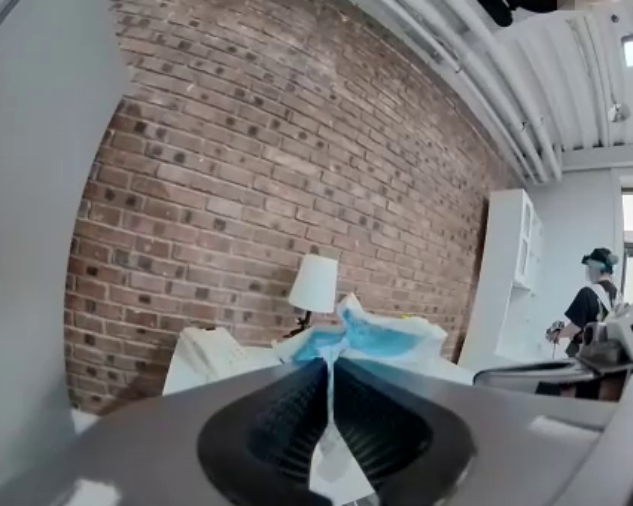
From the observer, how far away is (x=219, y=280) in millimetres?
731

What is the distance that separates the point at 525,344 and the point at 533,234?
1.017m

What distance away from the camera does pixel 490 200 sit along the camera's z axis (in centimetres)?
144.3

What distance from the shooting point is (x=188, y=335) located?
567 millimetres

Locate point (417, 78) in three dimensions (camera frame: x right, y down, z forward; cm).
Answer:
(61.4, -110.2, 111.2)

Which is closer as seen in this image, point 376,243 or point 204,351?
point 204,351

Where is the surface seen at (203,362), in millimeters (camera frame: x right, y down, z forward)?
(-292, 279, 516)

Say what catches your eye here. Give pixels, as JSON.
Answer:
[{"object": "wad", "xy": [364, 335]}]

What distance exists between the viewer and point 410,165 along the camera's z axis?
1.095 metres

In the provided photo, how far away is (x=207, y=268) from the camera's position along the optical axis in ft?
2.333

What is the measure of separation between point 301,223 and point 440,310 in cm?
109.5

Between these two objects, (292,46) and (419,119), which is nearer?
(292,46)

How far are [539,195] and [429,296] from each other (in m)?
2.445

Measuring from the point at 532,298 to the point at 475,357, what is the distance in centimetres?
105.4

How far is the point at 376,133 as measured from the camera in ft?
3.204

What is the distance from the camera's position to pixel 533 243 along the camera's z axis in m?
1.522

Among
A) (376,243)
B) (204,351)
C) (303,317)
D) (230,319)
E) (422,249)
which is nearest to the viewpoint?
(204,351)

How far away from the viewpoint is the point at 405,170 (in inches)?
42.48
